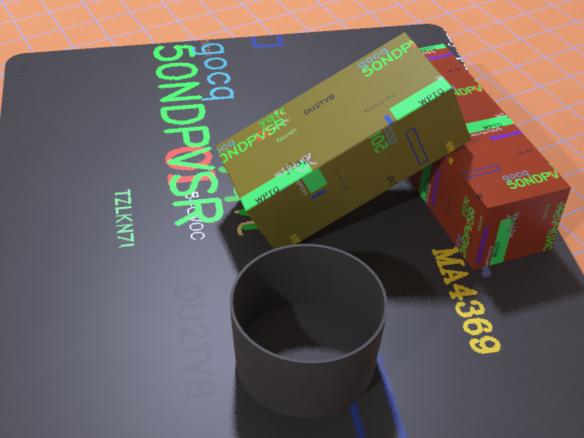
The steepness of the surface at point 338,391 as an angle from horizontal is 87 degrees.
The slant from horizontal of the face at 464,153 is 0 degrees.
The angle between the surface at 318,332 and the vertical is 90 degrees.
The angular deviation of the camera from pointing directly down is 47 degrees.
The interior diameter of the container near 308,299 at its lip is 6 centimeters.
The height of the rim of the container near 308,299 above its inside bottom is 4 centimeters.
